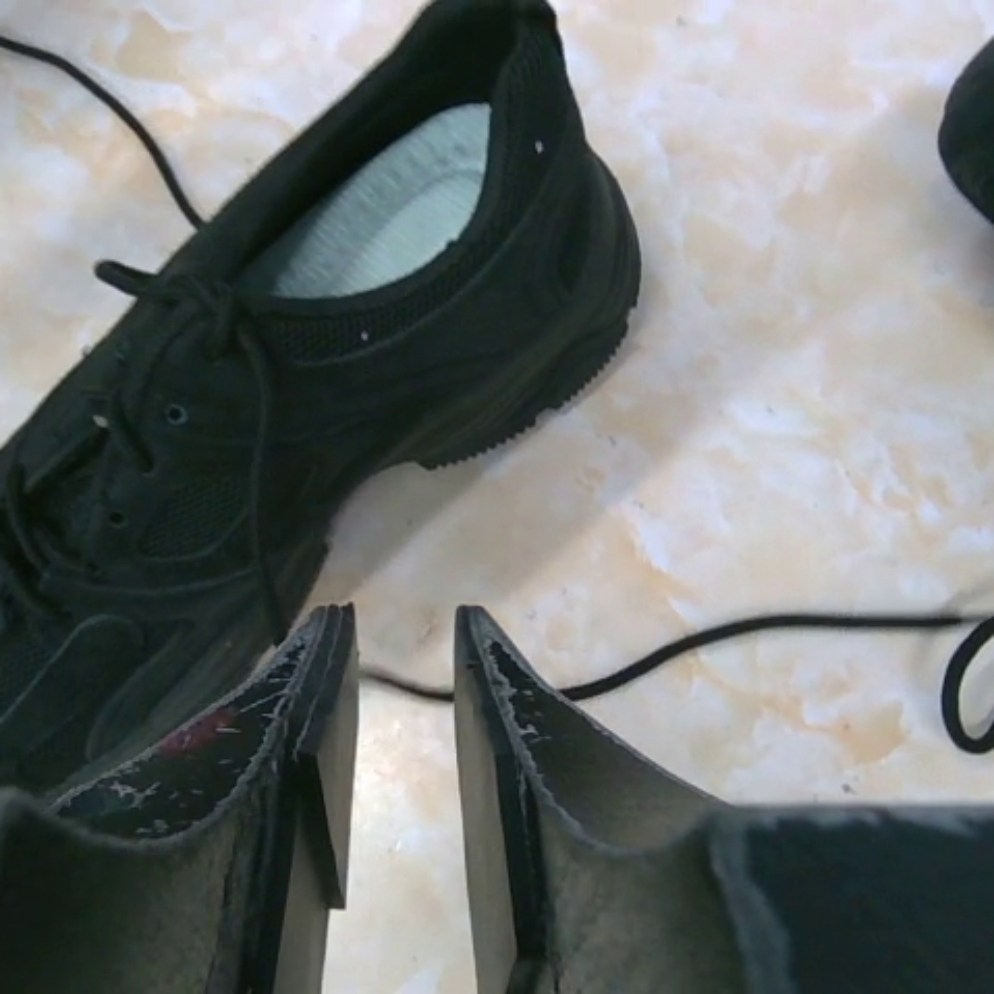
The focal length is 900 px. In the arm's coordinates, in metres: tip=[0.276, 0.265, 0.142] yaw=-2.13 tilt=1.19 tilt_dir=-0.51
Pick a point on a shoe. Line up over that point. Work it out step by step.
Shoe: at (389, 308)
Where the gripper would land: (457, 703)
Error right in the picture: about -0.008 m
Error up in the picture: about 0.079 m
Picture right, in the arm's axes = (cos(yaw), sin(yaw)) = (cos(-2.13), sin(-2.13)) = (-0.531, -0.848)
Picture up, in the arm's axes = (-sin(yaw), cos(yaw)) = (0.848, -0.531)
Move = error right * picture right + error up * picture up = -0.008 * (-0.531, -0.848) + 0.079 * (0.848, -0.531) = (0.071, -0.035) m
New position = tip + move = (0.276, 0.265) + (0.071, -0.035) = (0.347, 0.230) m
Length of the move = sqrt(0.071^2 + (-0.035)^2) = 0.079 m
Lined up before moving (within 0.02 m)? 0.079 >= 0.02, so no
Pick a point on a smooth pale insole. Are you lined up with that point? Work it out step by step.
Smooth pale insole: at (395, 214)
Where the gripper would land: (457, 703)
Error right in the picture: about -0.011 m
Error up in the picture: about 0.125 m
Picture right, in the arm's axes = (cos(yaw), sin(yaw)) = (cos(-2.13), sin(-2.13)) = (-0.531, -0.848)
Picture up, in the arm's axes = (-sin(yaw), cos(yaw)) = (0.848, -0.531)
Move = error right * picture right + error up * picture up = -0.011 * (-0.531, -0.848) + 0.125 * (0.848, -0.531) = (0.112, -0.057) m
New position = tip + move = (0.276, 0.265) + (0.112, -0.057) = (0.388, 0.208) m
Length of the move = sqrt(0.112^2 + (-0.057)^2) = 0.126 m
Lined up (within 0.02 m)? 0.126 >= 0.02, so no
